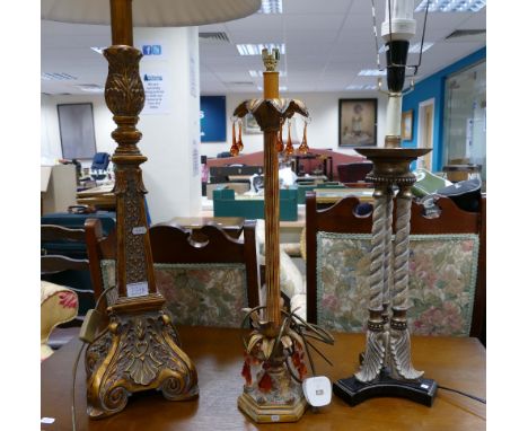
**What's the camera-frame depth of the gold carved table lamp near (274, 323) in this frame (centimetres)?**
~129 cm

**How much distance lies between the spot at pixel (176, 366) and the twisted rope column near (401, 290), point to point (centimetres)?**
~46 cm

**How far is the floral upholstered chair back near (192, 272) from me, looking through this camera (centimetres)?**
~168 cm

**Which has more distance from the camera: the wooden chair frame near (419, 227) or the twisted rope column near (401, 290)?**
The wooden chair frame

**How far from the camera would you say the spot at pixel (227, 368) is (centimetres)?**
~146 cm

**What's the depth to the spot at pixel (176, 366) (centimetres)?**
~135 cm

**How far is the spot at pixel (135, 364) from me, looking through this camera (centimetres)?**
~134 cm

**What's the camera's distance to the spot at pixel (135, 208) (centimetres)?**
~136 cm

